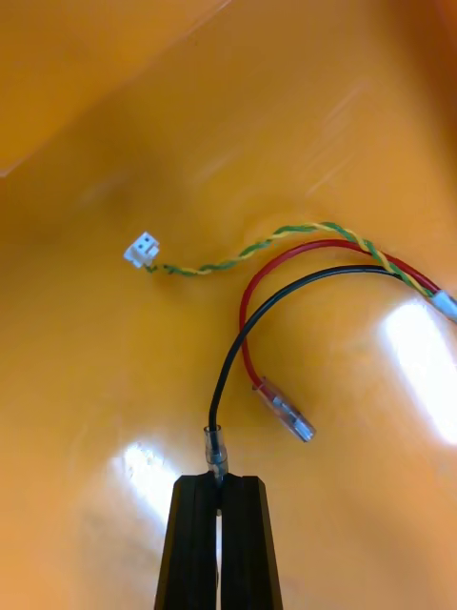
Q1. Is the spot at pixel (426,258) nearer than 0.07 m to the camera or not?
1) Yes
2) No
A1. 2) No

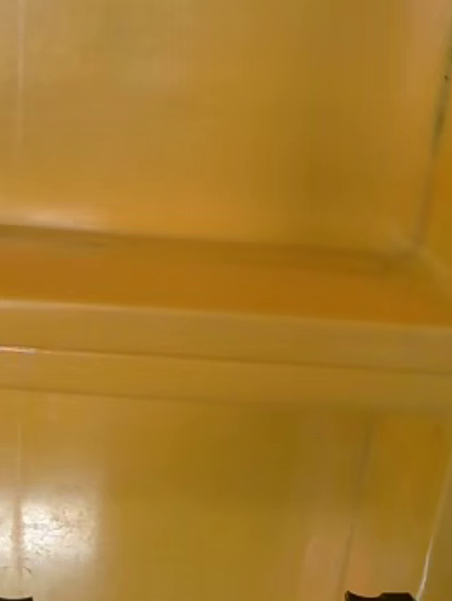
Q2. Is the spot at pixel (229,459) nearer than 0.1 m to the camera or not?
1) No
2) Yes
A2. 1) No

